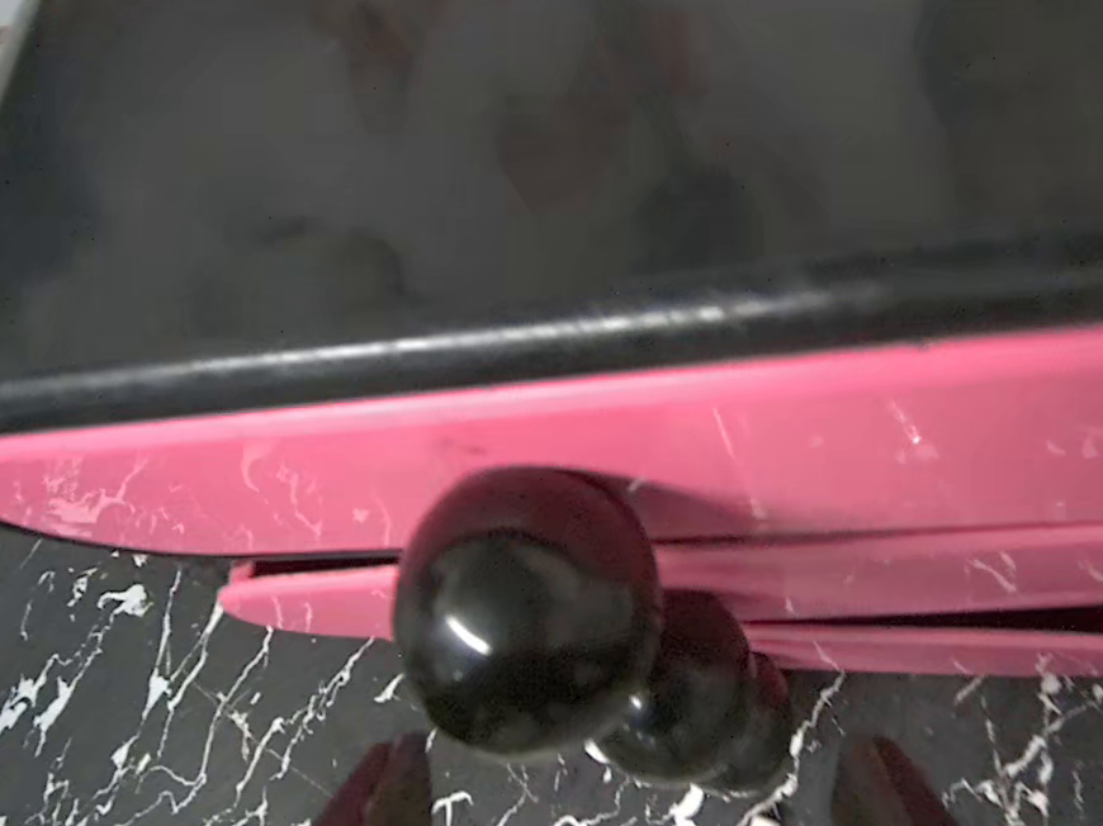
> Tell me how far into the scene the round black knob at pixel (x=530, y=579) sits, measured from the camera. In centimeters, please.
~8.8 cm
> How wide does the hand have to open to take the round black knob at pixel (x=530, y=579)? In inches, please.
~1.1 in
